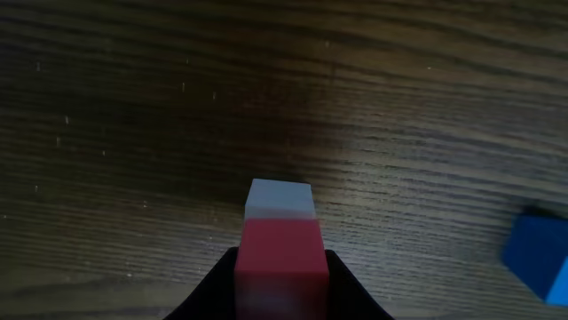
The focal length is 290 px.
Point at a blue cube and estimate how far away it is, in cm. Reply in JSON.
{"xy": [535, 254], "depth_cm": 12.1}
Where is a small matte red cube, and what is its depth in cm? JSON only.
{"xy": [280, 268], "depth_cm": 8.0}
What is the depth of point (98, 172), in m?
0.131
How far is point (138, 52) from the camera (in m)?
0.115
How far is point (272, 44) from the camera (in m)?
0.112
